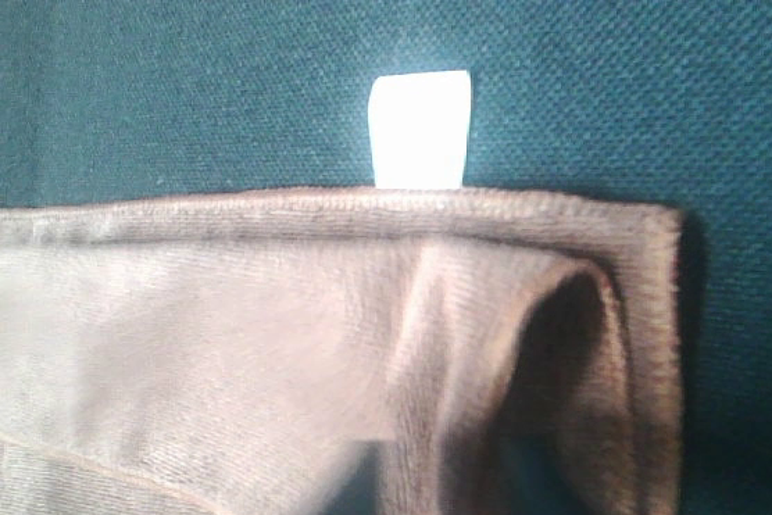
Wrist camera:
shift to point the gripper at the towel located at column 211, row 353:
Left 6 cm and up 0 cm.
